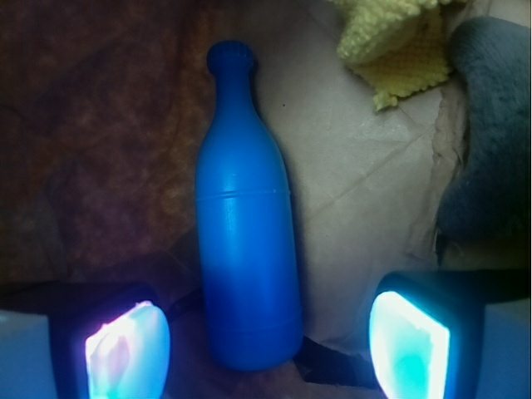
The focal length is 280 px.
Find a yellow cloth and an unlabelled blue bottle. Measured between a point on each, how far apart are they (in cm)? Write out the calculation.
Yellow cloth: at (390, 41), depth ≈ 6.7 cm
Unlabelled blue bottle: at (246, 233), depth ≈ 8.7 cm
Offset across the image ≈ 6.3 cm
Depth offset = 8.7 - 6.7 = 2.0 cm
Total distance = sqrt(offset across the image^2 + depth offset^2) = sqrt(6.3^2 + 2.0^2) = 6.6 cm
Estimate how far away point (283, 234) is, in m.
0.09
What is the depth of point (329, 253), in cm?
9.9
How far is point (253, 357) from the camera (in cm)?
8.7
